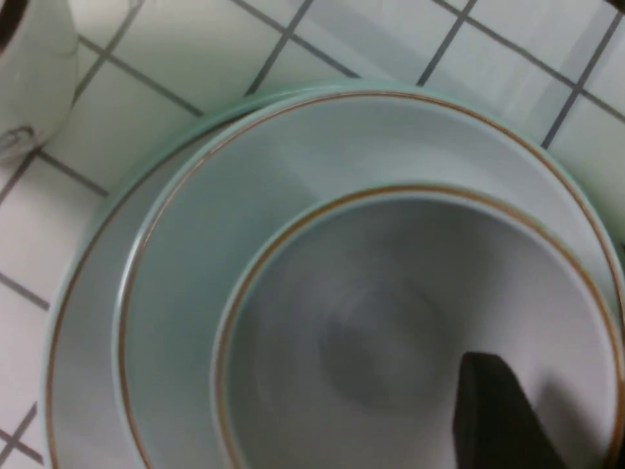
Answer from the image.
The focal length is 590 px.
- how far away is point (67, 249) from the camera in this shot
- 17.7 centimeters
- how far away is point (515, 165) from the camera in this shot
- 17.0 centimeters
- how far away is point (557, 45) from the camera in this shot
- 19.2 centimeters
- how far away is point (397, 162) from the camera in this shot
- 17.4 centimeters
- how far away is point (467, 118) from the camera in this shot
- 16.8 centimeters
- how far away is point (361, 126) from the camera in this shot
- 17.0 centimeters
